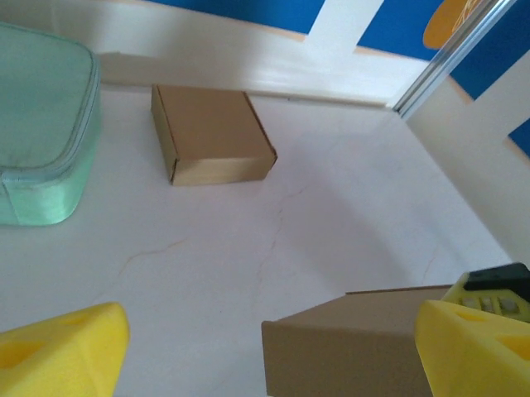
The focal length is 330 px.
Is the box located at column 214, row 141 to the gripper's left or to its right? My answer: left.
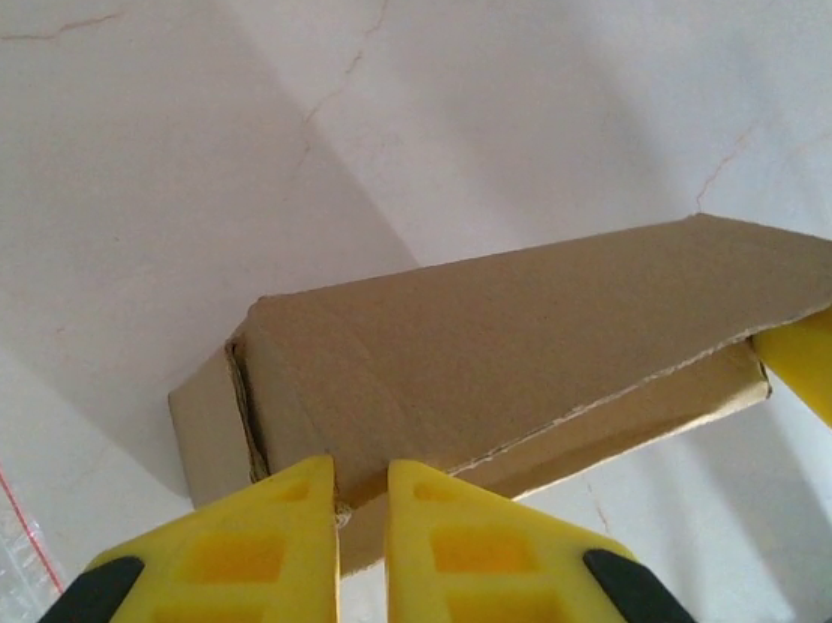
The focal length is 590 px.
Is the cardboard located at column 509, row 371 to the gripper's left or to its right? My answer: right.
